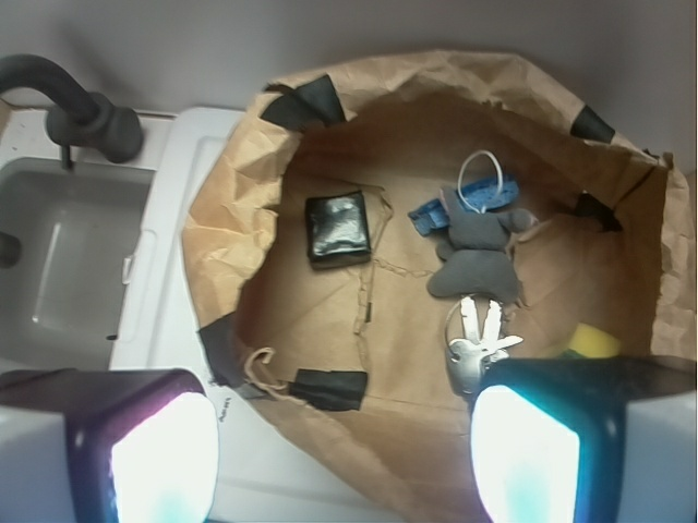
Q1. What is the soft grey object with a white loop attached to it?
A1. It is a small grey plush toy.

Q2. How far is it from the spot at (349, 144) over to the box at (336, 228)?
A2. 2.6 inches

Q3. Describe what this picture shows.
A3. A gripper is above an open brown paper bag holding a grey plush toy, a bunch of keys, a shiny black square item, and blue and yellow objects, with a grey sink and dark tap to the left.

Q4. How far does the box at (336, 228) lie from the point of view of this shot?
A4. 9.4 inches

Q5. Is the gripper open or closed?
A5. It is open.

